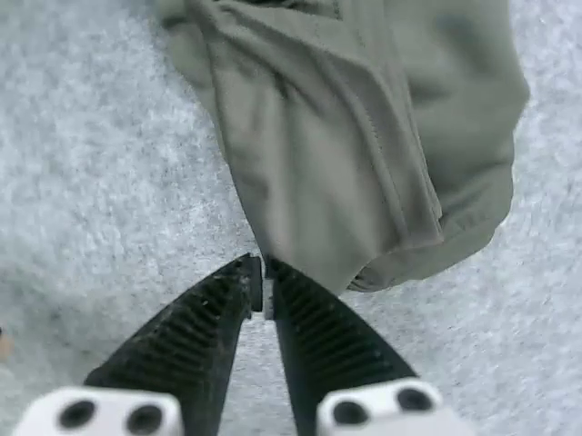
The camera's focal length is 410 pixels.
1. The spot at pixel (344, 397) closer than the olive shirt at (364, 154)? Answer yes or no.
Yes.
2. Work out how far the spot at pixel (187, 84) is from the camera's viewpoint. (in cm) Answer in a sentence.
Along the camera's viewing axis, the spot at pixel (187, 84) is 16.4 cm out.
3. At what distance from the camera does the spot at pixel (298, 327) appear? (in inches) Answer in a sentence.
Along the camera's viewing axis, the spot at pixel (298, 327) is 4.1 in out.
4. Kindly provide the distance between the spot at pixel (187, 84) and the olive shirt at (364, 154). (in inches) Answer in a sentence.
The distance from the spot at pixel (187, 84) to the olive shirt at (364, 154) is 3.0 in.
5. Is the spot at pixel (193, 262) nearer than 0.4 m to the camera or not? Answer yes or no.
Yes.
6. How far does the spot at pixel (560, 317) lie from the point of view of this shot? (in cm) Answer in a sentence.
The z-distance from the camera to the spot at pixel (560, 317) is 25.1 cm.
